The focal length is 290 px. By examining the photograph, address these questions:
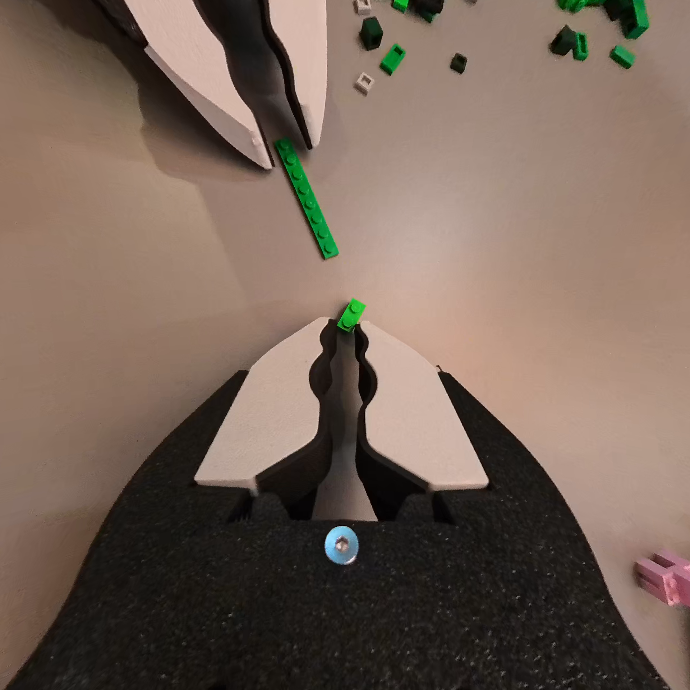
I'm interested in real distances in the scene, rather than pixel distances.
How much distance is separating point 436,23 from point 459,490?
25.0 centimetres

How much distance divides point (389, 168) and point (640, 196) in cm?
17.7

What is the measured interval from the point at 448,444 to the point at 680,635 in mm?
259

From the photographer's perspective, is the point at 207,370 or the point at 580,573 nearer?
the point at 580,573

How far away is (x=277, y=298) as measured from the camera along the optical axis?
145 mm

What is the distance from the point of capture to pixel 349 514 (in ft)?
0.473

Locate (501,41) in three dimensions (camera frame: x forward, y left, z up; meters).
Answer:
(0.181, -0.098, 0.190)

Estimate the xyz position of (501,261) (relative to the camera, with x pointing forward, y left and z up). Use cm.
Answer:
(17.1, -9.3, 4.9)

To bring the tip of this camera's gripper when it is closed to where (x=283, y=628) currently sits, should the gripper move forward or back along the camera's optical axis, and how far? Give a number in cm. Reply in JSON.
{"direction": "back", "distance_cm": 10.3}

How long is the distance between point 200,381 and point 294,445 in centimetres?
8.5

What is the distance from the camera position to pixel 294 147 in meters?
0.151

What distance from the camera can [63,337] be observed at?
0.411 feet

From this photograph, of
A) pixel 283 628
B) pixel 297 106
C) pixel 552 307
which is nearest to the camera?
pixel 283 628

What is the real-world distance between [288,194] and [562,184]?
0.172m

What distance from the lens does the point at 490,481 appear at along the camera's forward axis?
63 millimetres

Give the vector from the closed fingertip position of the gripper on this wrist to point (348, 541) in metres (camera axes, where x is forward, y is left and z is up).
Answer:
(-0.092, 0.000, -0.044)

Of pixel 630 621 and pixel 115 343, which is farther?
pixel 630 621

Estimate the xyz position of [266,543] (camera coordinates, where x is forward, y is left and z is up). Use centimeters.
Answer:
(4.9, 1.3, -3.4)

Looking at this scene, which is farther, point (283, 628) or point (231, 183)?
point (231, 183)

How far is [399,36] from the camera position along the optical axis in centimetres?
16.7

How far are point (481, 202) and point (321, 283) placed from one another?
108 millimetres

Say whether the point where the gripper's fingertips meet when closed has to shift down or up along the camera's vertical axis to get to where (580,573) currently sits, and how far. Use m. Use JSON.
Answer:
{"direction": "down", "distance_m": 0.049}

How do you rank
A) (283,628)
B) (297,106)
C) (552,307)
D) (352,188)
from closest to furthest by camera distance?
(283,628), (297,106), (352,188), (552,307)

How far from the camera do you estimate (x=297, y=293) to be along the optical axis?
14.7cm

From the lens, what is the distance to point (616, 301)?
18.5cm

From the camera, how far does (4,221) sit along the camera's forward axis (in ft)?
0.406

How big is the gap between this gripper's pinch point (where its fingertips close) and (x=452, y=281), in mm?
69
